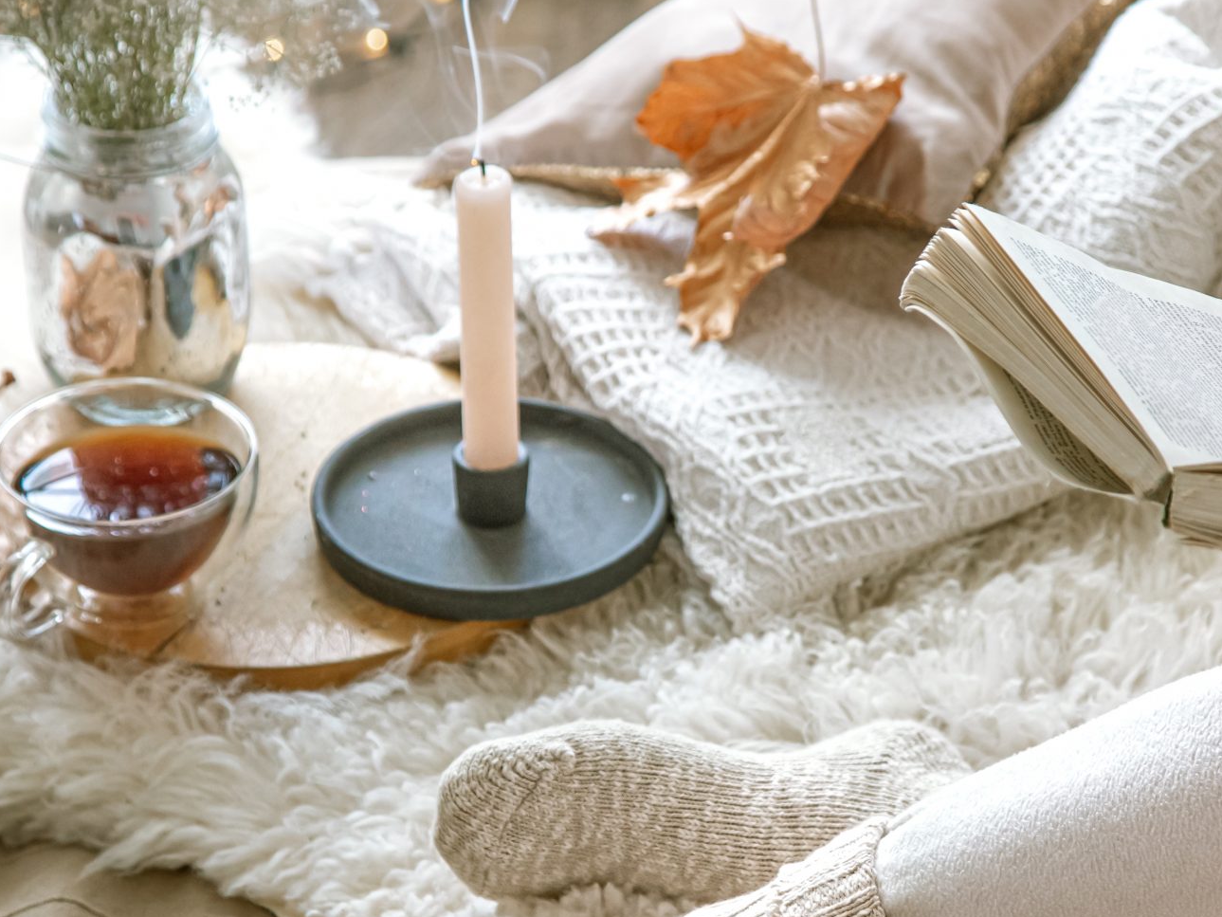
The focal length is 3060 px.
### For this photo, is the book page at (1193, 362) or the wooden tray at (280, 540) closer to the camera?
book page

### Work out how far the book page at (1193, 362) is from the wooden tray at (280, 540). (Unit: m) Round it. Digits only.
0.5

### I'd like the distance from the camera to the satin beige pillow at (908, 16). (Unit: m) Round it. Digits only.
1.4

